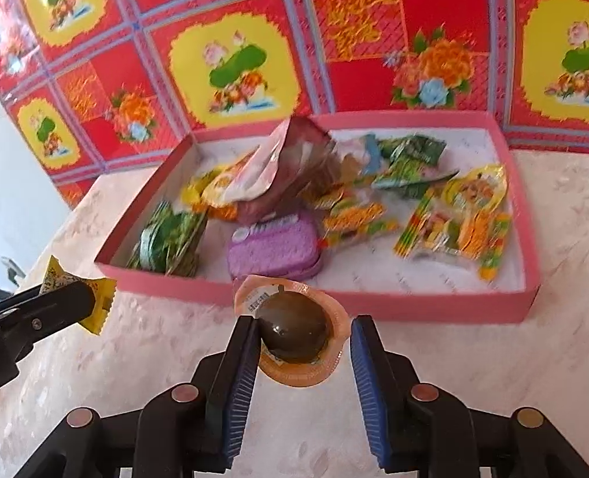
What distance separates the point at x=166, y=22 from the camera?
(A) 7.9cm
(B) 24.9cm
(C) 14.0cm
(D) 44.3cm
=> B
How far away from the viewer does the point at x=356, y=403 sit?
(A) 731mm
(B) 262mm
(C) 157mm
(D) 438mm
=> C
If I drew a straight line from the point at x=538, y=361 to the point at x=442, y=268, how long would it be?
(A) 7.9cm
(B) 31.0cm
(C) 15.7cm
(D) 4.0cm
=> A
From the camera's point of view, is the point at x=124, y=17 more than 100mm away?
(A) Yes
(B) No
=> A
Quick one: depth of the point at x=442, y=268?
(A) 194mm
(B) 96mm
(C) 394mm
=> A
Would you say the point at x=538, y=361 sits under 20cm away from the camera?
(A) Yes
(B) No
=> A
